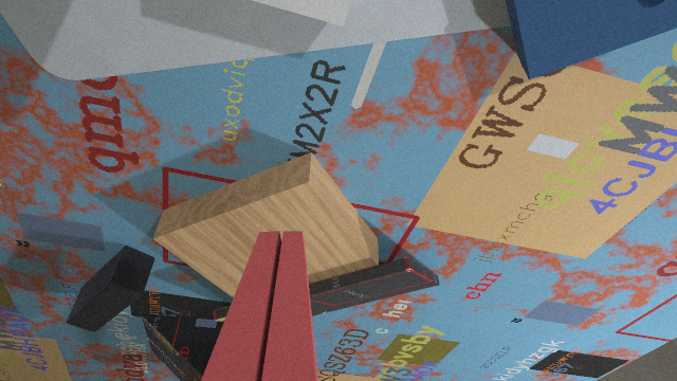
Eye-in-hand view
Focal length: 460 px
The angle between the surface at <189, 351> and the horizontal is 89°.
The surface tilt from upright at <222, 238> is 90°.
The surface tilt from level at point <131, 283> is 90°.
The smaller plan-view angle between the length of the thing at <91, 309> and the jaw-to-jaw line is 45°.
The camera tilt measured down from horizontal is 43°.
